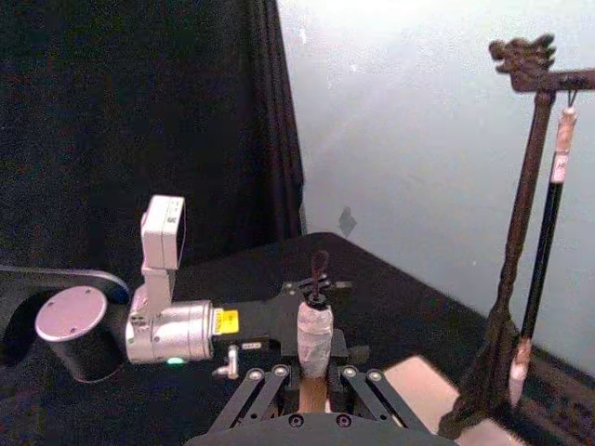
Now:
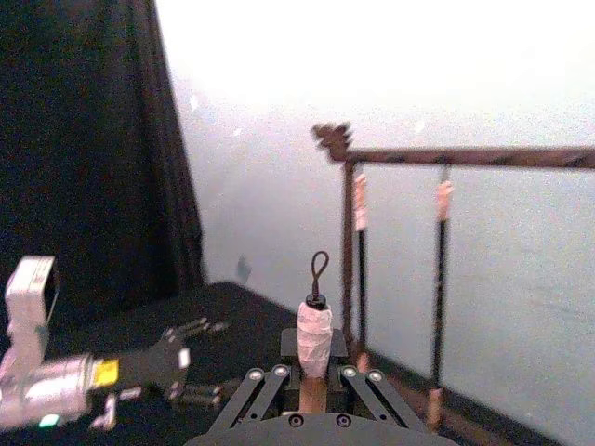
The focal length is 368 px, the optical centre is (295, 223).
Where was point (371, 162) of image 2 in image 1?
[589, 89]
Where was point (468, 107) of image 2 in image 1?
out of view
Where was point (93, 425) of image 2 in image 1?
[217, 372]
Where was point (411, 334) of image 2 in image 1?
[563, 316]
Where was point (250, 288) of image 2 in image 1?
[352, 243]
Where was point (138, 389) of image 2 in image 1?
[258, 344]
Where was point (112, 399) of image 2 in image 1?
[233, 350]
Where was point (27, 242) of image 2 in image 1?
[142, 182]
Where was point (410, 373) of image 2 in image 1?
[554, 360]
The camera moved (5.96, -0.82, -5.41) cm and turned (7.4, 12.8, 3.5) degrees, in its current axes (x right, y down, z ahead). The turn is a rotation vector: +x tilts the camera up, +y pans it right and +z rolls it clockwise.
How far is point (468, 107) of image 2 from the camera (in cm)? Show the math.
In image 1: out of view, so can't triangulate
Depth ~ 41.0 cm
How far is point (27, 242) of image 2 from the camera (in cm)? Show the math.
In image 1: (142, 182)
Lens distortion: small
Corrected for the turn = (142, 182) rotated by (-7.4, -12.8, -3.5) degrees = (34, 241)
Shift in x = 34 - 27 = 7 px, too small to triangulate
Depth ~ 79.5 cm
